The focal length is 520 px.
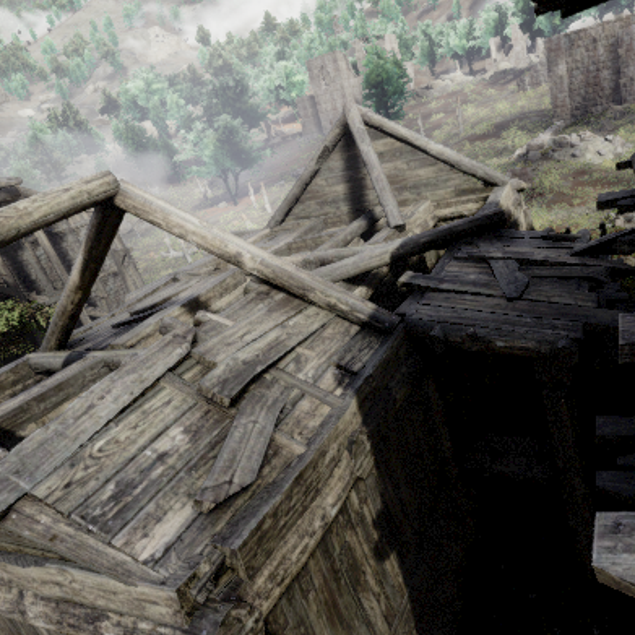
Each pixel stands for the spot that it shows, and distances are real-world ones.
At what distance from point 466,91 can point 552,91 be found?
35745 mm

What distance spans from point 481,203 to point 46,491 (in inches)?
543

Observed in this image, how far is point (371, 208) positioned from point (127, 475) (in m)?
13.5

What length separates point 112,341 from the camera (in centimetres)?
1181

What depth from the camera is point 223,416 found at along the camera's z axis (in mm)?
6112

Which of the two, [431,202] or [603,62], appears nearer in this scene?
[431,202]

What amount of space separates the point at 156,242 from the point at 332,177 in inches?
1722

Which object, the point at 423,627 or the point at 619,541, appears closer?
the point at 619,541

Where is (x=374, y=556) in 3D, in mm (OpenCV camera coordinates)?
(746, 3027, 6421)

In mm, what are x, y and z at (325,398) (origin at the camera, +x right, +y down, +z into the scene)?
(141, 1021, 6545)

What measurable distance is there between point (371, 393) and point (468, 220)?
5762 mm

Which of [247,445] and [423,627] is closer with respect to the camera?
[247,445]

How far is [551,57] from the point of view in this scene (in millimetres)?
38235

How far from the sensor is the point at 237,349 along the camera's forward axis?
6841 mm

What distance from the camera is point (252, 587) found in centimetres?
478

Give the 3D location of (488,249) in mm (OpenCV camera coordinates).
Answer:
(3426, -1364, 10007)

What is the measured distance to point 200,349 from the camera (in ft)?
22.2

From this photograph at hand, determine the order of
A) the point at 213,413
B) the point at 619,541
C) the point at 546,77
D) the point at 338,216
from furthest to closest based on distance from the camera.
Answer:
1. the point at 546,77
2. the point at 338,216
3. the point at 213,413
4. the point at 619,541

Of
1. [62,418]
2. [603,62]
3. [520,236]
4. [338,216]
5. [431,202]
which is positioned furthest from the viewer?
[603,62]

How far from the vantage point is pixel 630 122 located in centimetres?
3247

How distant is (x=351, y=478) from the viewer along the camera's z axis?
6.09 meters

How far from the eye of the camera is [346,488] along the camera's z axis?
5.97m

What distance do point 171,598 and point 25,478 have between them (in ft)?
5.95
